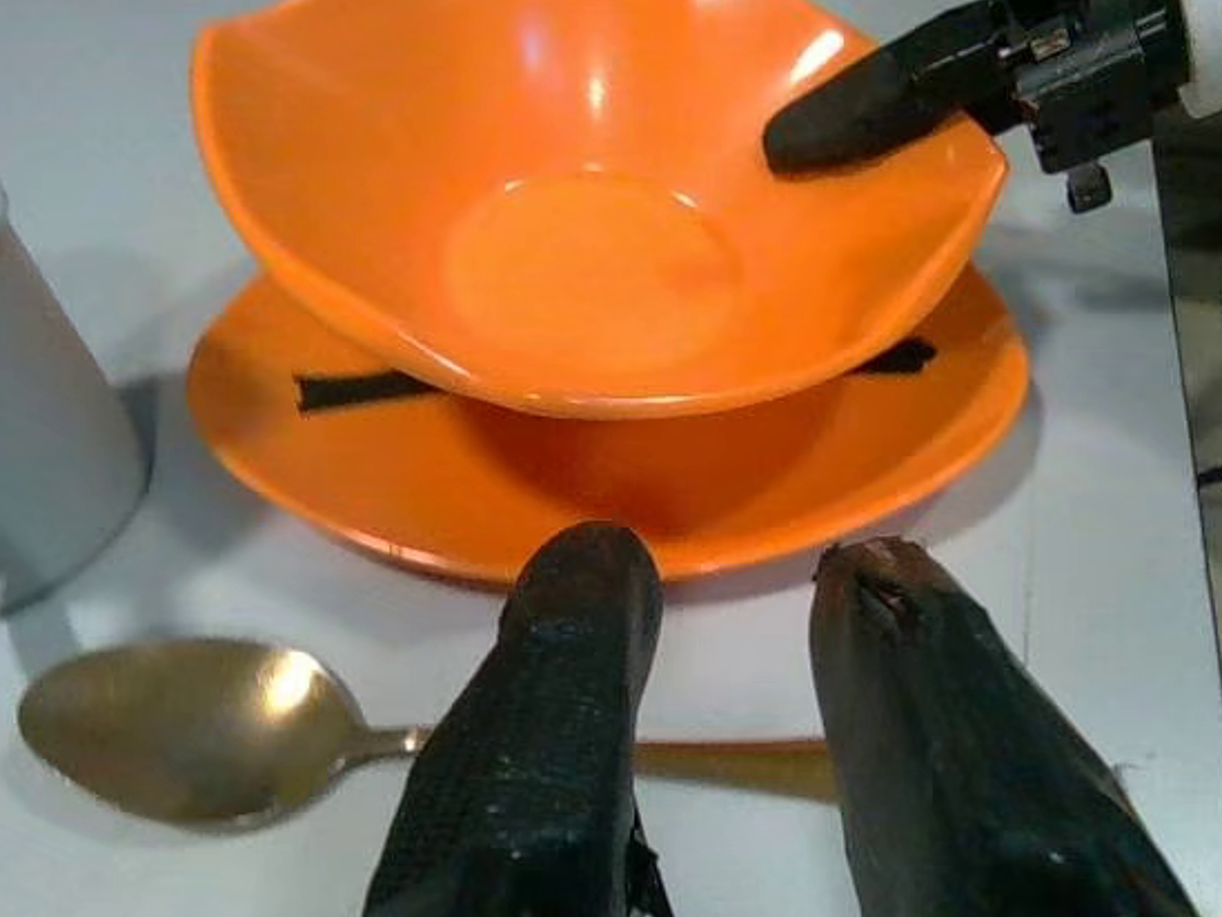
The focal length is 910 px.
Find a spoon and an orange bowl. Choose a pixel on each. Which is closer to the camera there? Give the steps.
Spoon: at (194, 724), depth ~ 18.4 cm
Orange bowl: at (606, 225), depth ~ 28.5 cm
Comparison: 18.4 < 28.5
Answer: spoon
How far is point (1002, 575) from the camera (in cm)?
21.3
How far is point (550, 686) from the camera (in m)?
0.067
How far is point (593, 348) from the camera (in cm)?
25.3
